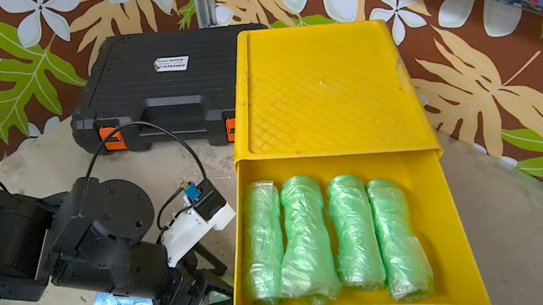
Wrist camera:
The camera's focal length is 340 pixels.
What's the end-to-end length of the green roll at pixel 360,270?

10.0 cm.

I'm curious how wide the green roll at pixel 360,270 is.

3.3 cm.

